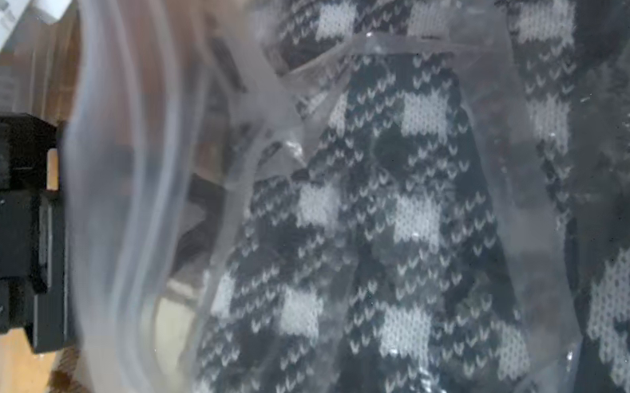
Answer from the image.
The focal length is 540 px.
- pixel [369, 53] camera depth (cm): 24.7
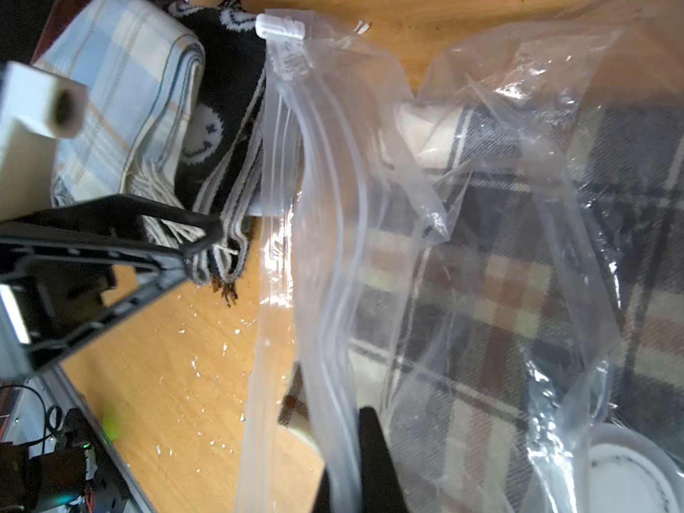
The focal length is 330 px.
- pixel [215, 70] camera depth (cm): 34.1
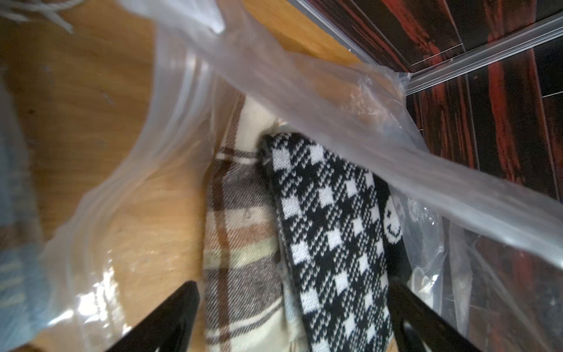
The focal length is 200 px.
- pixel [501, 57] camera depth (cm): 46.5
